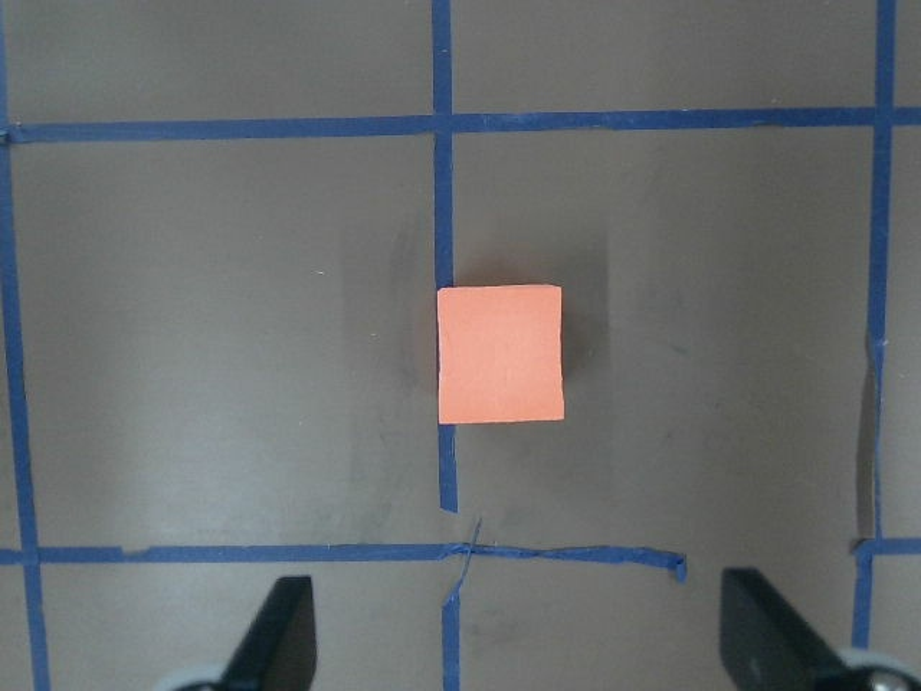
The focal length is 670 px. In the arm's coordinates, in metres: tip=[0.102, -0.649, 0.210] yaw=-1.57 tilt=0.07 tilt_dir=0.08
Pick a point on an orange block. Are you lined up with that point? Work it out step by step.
Orange block: pixel (500, 351)
Going straight down, the gripper lands at: (490, 435)
Error right in the image ≈ 0.004 m
Error up in the image ≈ 0.050 m
Image right, in the arm's axes = (cos(yaw), sin(yaw)) = (cos(-1.57), sin(-1.57)) = (0.001, -1.000)
Image up, in the arm's axes = (-sin(yaw), cos(yaw)) = (1.000, 0.001)
Move = error right · image right + error up · image up = 0.004 · (0.001, -1.000) + 0.050 · (1.000, 0.001) = (0.050, -0.004) m
Target = tip + move = (0.102, -0.649) + (0.050, -0.004) = (0.152, -0.653) m
Length of the move = √(0.050² + (-0.004)²) = 0.050 m
Lined up (within 0.02 m)? 0.050 ≥ 0.02, so no
